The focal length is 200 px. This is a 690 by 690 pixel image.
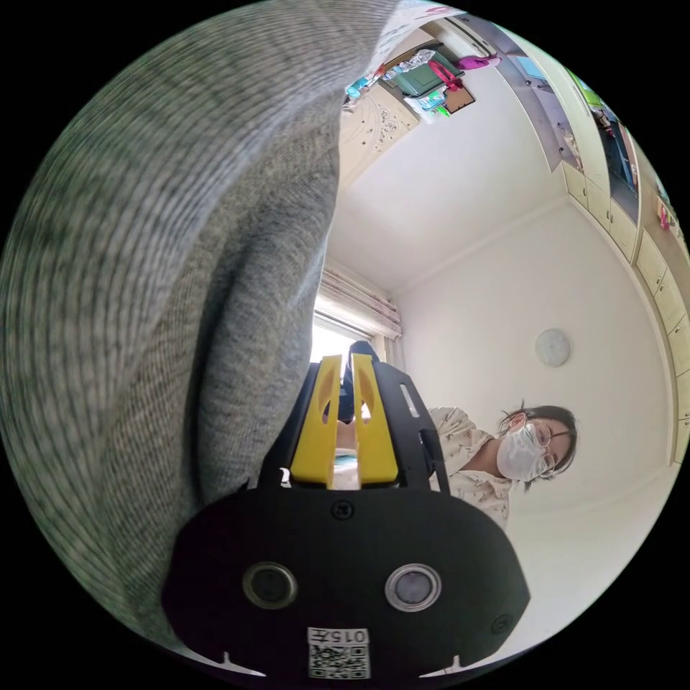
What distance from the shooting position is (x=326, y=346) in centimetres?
256.0
